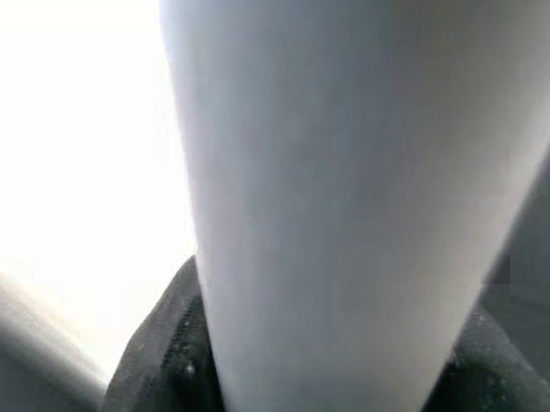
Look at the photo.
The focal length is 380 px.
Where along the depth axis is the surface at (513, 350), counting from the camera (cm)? 6.0 cm.
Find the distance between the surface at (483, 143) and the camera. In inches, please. 2.8 in.
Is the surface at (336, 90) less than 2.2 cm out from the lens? No.
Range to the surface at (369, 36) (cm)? 4.0 cm.
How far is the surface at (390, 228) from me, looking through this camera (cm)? 5.0 cm.
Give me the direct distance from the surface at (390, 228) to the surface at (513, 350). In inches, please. 1.3 in.
